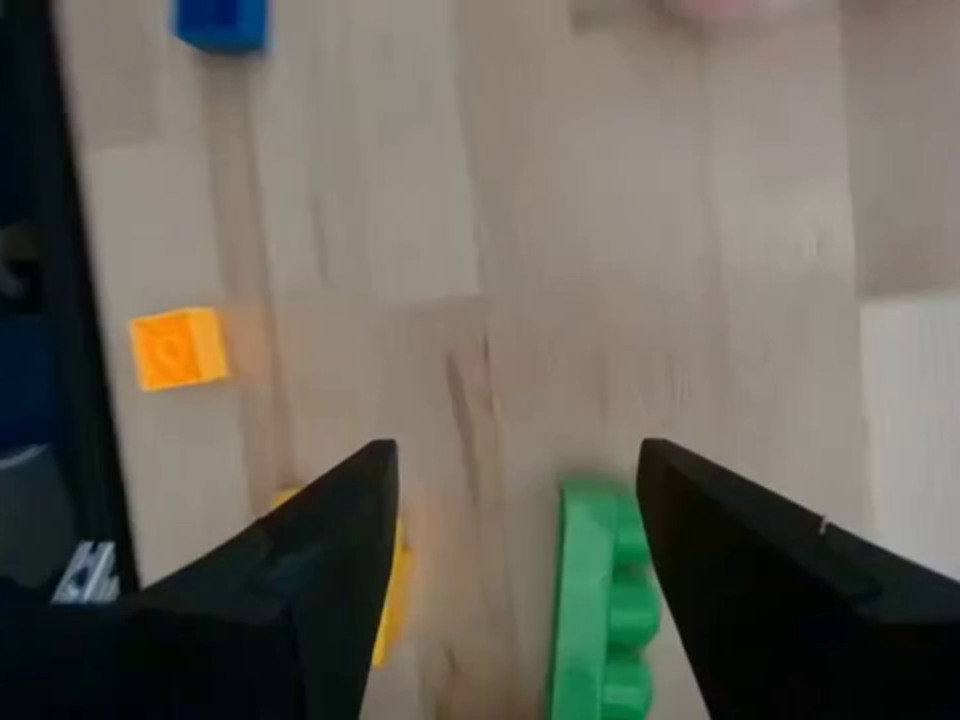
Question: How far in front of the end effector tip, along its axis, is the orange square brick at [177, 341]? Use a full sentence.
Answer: Measured along the approach axis, the fingertips are short of the orange square brick at [177, 341] by 16.9 cm.

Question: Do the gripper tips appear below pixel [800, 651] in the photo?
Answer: No.

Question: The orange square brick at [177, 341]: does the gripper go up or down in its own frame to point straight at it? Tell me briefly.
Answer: It's down.

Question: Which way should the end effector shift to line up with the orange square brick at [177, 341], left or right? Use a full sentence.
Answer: Horizontally, the orange square brick at [177, 341] is offset from the gripper to the left.

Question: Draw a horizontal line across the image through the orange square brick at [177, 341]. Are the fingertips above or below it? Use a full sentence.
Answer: The fingertips appear below the orange square brick at [177, 341] in the image.

